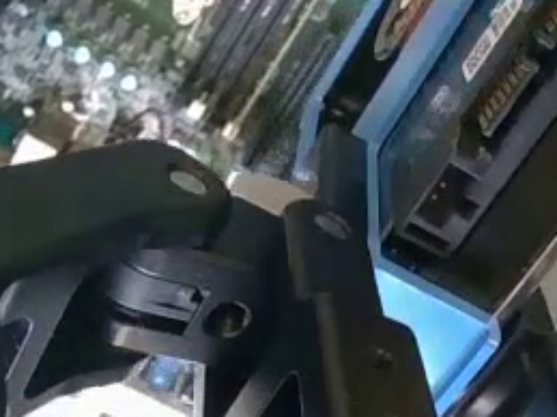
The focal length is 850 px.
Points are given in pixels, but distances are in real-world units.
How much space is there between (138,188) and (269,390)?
2.9 cm

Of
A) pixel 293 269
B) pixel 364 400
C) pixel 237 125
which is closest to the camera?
pixel 364 400

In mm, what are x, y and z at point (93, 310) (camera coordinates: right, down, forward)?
(-21, 12, 103)

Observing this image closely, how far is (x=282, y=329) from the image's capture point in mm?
99

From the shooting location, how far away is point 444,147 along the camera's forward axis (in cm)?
13.2

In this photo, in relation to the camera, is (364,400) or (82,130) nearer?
(364,400)

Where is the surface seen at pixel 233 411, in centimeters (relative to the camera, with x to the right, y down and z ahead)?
(-0.5, 2.5, 10.4)

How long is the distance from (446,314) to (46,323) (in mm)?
61

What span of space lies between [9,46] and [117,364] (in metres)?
0.391

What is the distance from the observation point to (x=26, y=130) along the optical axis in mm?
464

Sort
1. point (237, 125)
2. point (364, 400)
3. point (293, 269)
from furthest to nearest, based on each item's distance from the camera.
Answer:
1. point (237, 125)
2. point (293, 269)
3. point (364, 400)

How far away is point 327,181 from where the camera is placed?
0.136 metres

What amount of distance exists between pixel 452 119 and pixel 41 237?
6.9 centimetres

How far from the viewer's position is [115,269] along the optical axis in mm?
102

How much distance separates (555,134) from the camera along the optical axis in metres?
0.123

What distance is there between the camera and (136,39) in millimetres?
445

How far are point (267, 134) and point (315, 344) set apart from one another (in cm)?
38.0

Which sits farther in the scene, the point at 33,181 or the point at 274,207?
the point at 274,207

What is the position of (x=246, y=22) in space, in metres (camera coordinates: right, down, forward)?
(-0.015, -0.093, 0.437)

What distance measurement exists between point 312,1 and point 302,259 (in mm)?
344

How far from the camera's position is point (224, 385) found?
0.355 ft

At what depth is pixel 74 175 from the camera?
102 millimetres
